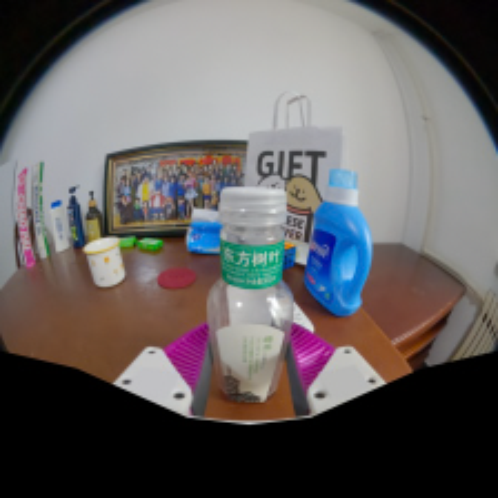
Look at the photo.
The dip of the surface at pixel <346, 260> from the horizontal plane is 87°.
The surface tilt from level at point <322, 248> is 88°.
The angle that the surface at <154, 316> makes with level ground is 0°.
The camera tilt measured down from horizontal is 22°.
